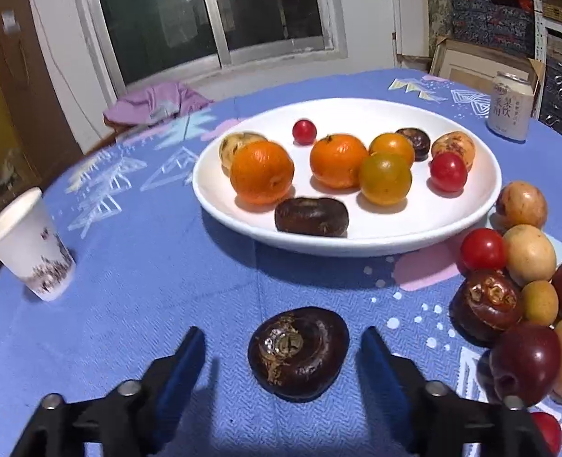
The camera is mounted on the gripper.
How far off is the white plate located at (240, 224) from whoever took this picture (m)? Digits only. 0.156
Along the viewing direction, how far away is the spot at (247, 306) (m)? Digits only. 0.158
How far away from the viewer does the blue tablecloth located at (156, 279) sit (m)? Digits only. 0.188
